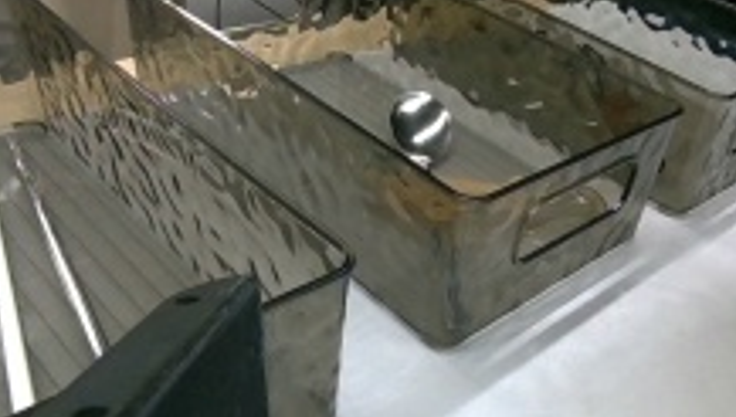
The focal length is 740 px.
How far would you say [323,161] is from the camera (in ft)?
1.046

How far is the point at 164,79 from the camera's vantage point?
16.31 inches

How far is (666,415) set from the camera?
0.277m

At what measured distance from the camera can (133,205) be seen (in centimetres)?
35.5

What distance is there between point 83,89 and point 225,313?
29.7cm

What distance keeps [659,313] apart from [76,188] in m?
0.282

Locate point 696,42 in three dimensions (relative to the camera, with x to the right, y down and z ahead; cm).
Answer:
(23.6, -12.1, 50.8)

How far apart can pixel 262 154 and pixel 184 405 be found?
28.9cm

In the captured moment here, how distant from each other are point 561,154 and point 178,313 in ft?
1.148

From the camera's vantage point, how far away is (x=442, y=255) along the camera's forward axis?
0.902 feet

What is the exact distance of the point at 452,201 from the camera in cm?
25.8

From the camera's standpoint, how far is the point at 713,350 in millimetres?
309

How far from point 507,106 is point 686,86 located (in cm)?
10.7

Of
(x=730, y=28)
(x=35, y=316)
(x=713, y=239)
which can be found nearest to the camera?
(x=35, y=316)

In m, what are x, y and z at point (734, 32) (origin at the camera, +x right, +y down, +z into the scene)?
(0.253, -0.123, 0.485)

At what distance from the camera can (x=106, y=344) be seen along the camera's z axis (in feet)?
0.955

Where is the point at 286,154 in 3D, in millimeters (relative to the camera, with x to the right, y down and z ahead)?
(-35, -24, 340)

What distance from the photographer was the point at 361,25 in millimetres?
519

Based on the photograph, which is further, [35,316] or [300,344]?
[35,316]

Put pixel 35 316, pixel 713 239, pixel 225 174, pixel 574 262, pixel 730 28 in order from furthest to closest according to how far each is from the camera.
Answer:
1. pixel 730 28
2. pixel 713 239
3. pixel 574 262
4. pixel 35 316
5. pixel 225 174

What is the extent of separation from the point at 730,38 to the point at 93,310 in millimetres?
432

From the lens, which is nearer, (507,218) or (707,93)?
(507,218)

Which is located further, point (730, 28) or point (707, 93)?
point (730, 28)
